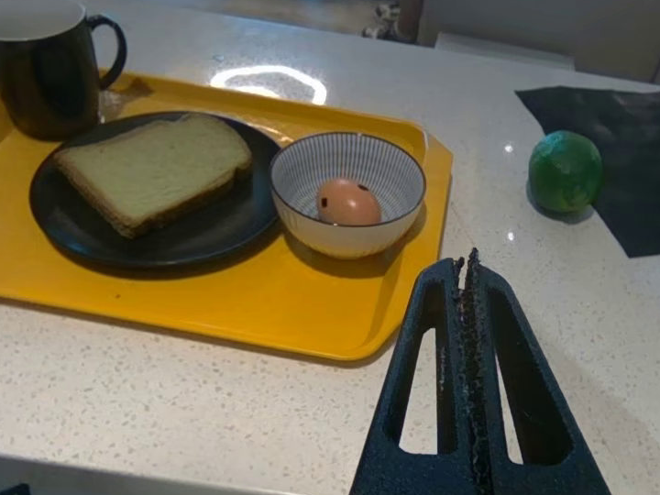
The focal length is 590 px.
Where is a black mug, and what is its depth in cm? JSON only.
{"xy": [35, 62], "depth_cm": 46.5}
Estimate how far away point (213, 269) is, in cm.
44.5
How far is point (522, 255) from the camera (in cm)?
49.4
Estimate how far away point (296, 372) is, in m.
0.394
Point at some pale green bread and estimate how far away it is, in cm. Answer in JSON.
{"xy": [154, 172], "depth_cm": 47.4}
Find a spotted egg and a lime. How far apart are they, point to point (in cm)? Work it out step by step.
Spotted egg: pixel (349, 202), depth ~ 44.4 cm
Lime: pixel (565, 170), depth ~ 49.8 cm
Gap in the image plane ~ 18.3 cm
Depth gap = 49.8 - 44.4 = 5.4 cm
Straight-line distance = sqrt(gap in the image plane**2 + depth gap**2) = sqrt(18.3**2 + 5.4**2) = 19.1 cm
